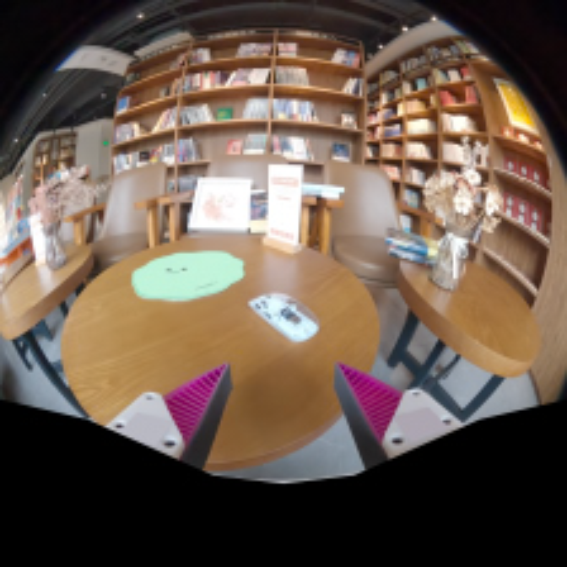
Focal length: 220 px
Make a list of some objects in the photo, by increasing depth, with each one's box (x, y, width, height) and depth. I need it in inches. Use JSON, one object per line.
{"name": "wooden side table", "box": [61, 235, 319, 236], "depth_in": 9.3}
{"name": "green placemat", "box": [132, 251, 114, 50], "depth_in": 16.4}
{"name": "glass vase", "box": [430, 223, 43, 68], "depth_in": 16.5}
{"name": "white sign stand", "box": [263, 165, 41, 88], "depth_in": 19.8}
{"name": "blue book", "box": [387, 246, 48, 20], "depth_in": 23.2}
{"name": "framed picture", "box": [187, 177, 66, 56], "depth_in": 41.3}
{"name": "brown leather chair", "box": [66, 162, 101, 111], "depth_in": 41.4}
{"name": "brown leather chair", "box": [324, 159, 76, 130], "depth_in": 44.8}
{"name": "framed picture", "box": [332, 142, 20, 20], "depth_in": 71.8}

